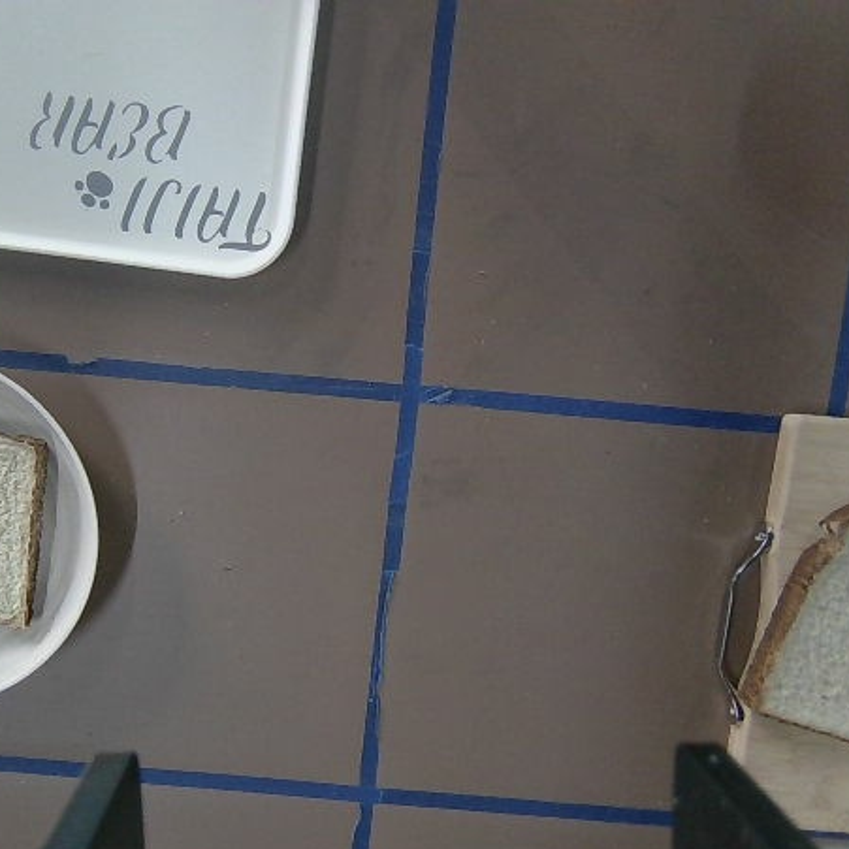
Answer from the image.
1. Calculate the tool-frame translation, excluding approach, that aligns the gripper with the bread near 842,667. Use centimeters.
Move 26.4 cm right and 9.5 cm down.
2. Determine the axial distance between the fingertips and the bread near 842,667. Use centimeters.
The bread near 842,667: 31.0 cm.
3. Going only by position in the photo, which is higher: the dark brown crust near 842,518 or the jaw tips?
In the photo, the dark brown crust near 842,518 appears higher than the jaw tips.
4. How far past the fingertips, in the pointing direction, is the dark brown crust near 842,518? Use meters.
About 0.314 m.
